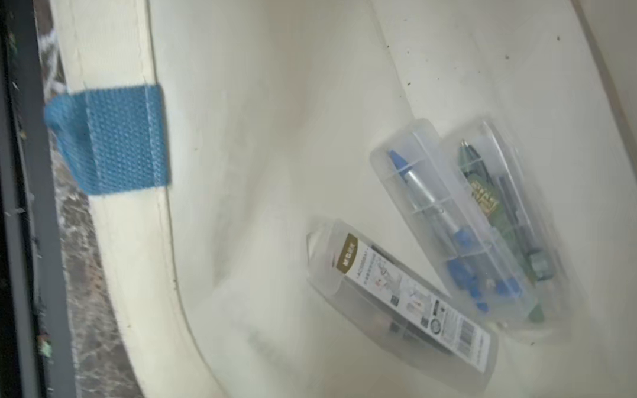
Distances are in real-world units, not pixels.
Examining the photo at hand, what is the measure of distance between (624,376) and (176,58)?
29.6 cm

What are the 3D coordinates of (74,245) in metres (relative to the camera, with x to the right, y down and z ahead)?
(-0.137, 0.024, 0.201)

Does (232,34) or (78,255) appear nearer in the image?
(232,34)

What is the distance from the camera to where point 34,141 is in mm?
202

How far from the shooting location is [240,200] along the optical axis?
165mm

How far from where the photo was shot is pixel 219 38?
159mm

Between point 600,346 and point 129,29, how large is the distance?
300 mm

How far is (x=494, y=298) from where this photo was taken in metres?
0.273

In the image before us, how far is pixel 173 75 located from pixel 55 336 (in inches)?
5.97

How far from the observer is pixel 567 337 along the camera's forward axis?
27.5 centimetres

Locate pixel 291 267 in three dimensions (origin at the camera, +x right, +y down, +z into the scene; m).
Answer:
(-0.014, 0.030, 0.185)

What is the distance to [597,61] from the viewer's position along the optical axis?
245 mm

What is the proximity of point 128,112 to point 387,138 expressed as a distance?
7.04 inches

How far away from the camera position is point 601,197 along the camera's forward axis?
25.7 cm

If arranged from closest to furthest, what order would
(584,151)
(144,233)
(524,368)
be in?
(144,233) → (584,151) → (524,368)

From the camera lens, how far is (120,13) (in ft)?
0.416

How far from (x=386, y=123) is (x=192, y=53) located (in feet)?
0.510

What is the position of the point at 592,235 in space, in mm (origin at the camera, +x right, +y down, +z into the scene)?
(153, 21, 262)

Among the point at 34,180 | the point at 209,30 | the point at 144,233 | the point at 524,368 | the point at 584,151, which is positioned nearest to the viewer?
the point at 144,233

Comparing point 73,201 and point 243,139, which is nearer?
point 243,139

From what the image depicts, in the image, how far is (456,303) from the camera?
263 mm

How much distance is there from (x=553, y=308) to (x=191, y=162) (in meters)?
0.243

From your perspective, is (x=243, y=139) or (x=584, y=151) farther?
(x=584, y=151)
